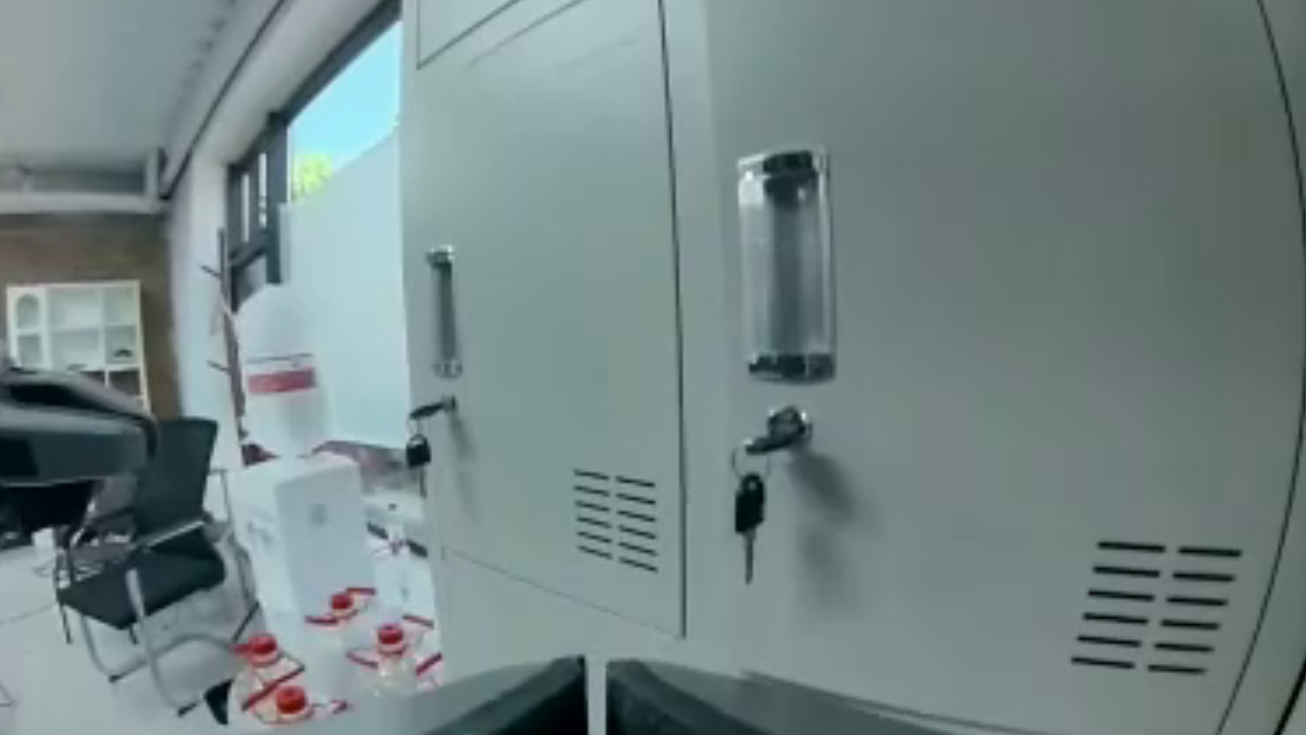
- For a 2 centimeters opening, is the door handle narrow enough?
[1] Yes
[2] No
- 2
